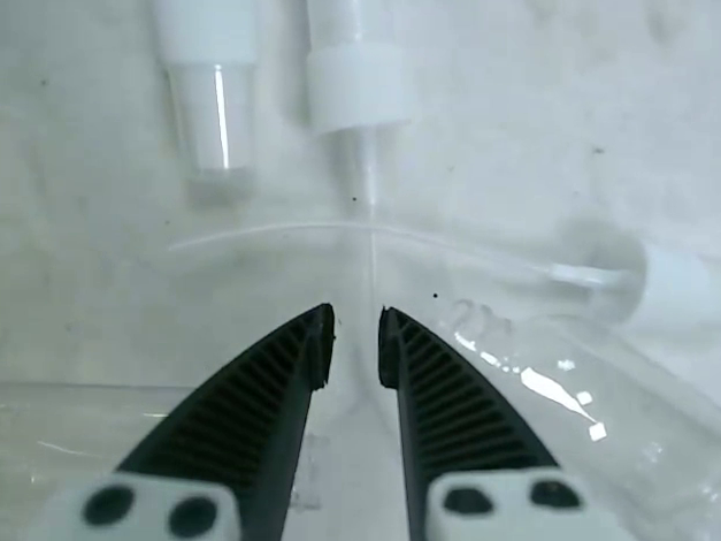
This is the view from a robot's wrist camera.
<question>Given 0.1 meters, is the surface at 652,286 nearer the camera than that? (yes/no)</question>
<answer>no</answer>
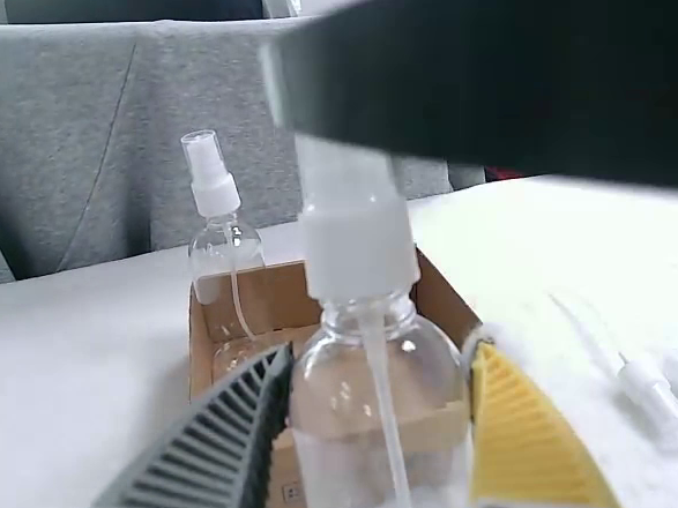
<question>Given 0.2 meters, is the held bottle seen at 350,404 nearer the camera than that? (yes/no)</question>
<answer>yes</answer>
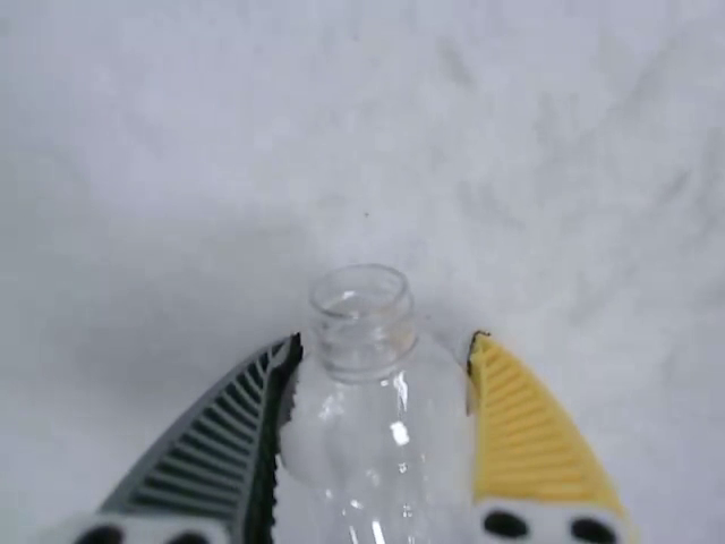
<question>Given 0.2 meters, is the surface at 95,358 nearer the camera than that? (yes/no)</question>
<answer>yes</answer>
